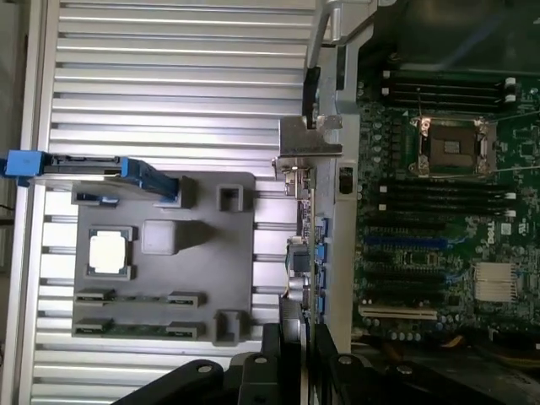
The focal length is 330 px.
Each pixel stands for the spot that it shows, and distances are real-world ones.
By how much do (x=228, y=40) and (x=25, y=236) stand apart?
36.0cm

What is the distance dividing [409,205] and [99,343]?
41.5 centimetres

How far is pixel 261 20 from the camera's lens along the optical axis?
0.429 m

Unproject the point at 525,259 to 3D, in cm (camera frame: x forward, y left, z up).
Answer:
(38.9, -30.4, -6.3)

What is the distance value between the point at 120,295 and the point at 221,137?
23.2 centimetres

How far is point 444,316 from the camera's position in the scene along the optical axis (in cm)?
38.1

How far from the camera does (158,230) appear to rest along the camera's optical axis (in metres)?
0.270

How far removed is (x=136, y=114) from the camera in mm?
426

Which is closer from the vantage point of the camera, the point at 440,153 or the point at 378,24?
the point at 378,24

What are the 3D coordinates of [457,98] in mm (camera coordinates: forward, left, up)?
(398, -228, 131)

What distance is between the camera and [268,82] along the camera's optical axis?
0.426 m

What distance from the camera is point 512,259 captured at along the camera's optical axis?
0.390 m

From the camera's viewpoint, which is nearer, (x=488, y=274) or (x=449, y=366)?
(x=449, y=366)

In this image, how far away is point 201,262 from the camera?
1.340 feet

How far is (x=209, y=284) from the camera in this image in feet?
1.334

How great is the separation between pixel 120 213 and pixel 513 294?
1.573ft

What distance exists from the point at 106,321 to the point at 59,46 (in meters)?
0.359

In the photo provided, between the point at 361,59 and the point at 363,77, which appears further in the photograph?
the point at 363,77

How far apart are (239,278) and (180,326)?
8.8 centimetres

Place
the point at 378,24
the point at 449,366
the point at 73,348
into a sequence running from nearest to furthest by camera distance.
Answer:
the point at 378,24, the point at 449,366, the point at 73,348

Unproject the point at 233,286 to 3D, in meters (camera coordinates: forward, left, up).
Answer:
(0.407, 0.044, -0.098)

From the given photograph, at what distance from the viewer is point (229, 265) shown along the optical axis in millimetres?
408

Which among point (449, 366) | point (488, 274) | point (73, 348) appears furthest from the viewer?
point (73, 348)
